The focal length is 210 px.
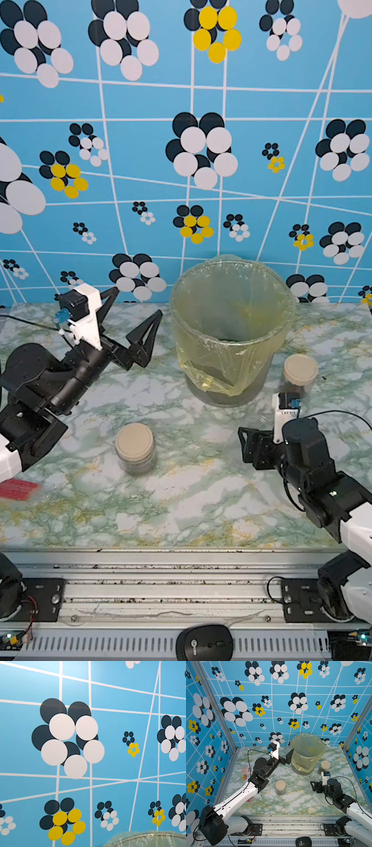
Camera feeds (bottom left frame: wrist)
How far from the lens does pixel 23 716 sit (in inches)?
19.02

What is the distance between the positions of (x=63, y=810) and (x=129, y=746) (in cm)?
23.1

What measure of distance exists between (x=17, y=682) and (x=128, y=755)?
0.295 meters

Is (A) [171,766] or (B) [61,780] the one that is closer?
(B) [61,780]

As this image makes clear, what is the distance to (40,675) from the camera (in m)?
0.487

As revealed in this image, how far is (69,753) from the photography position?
53.0cm

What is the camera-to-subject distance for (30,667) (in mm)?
479

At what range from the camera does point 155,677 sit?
596 millimetres

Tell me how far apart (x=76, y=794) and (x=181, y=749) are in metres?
0.362

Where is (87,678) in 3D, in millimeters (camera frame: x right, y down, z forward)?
(-5, -163, 526)

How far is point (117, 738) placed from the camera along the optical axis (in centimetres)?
57.3

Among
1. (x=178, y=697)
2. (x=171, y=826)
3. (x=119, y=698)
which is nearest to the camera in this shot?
(x=119, y=698)

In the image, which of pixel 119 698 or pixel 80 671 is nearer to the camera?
pixel 80 671

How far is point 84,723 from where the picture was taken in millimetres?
536

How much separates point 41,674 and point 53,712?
2.79 inches

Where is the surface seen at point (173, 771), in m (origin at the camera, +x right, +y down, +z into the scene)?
(0.266, 0.055, 0.661)

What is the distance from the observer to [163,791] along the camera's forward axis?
0.653m

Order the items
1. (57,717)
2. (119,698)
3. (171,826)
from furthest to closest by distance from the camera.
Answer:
(171,826) → (119,698) → (57,717)

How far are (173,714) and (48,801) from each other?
1.378 feet

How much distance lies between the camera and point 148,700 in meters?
0.596

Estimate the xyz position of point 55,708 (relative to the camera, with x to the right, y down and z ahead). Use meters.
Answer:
(-0.073, -0.091, 0.506)

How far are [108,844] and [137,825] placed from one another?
0.242 m
